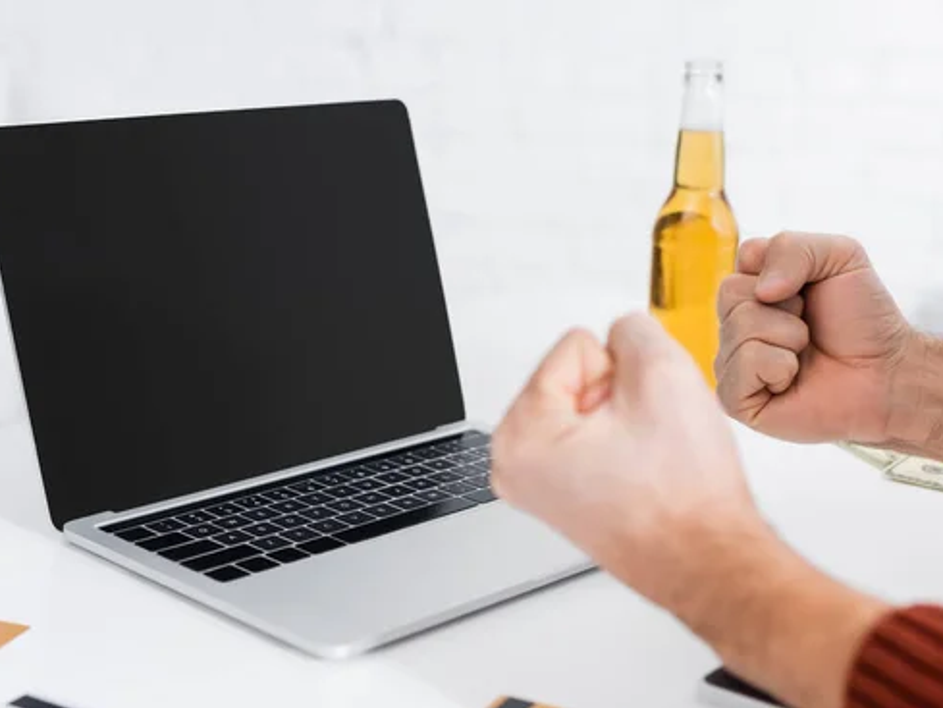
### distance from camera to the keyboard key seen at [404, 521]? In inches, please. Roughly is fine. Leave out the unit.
41

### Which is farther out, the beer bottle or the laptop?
beer bottle

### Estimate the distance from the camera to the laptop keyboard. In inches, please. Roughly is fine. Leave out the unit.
42

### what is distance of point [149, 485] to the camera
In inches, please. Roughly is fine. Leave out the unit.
42

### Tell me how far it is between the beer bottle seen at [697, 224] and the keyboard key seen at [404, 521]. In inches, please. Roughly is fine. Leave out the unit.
15

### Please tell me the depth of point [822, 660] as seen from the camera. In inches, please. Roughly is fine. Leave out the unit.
31

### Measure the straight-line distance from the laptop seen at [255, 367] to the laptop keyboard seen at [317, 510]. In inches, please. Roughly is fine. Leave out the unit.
4

